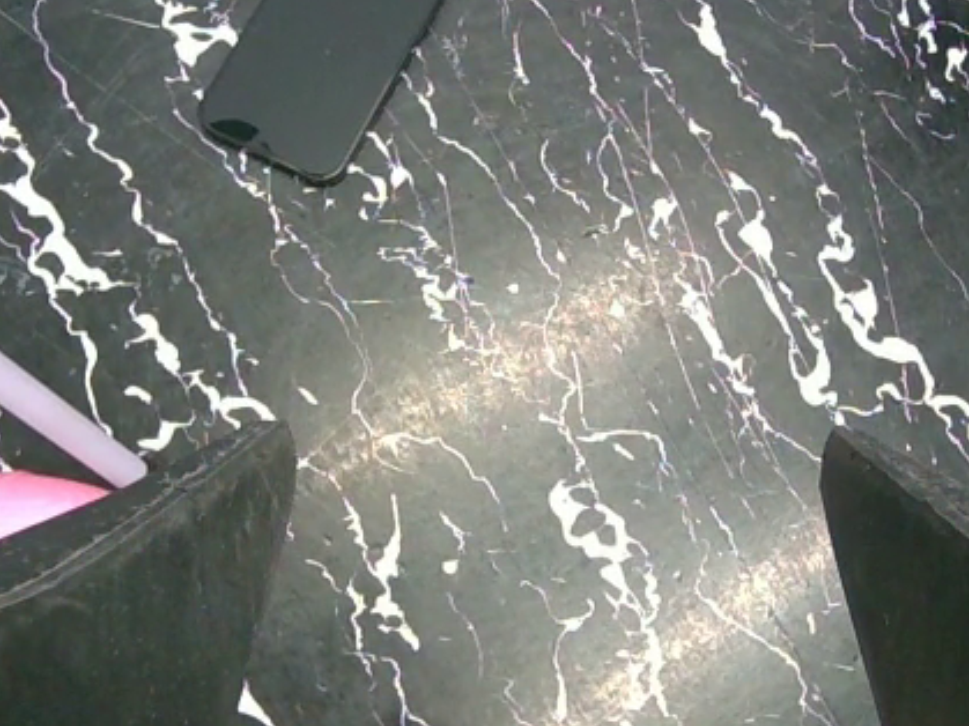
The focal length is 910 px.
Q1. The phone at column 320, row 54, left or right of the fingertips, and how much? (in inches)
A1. Left 4.5 in

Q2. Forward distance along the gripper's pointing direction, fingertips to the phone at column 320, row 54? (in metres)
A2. 0.287 m

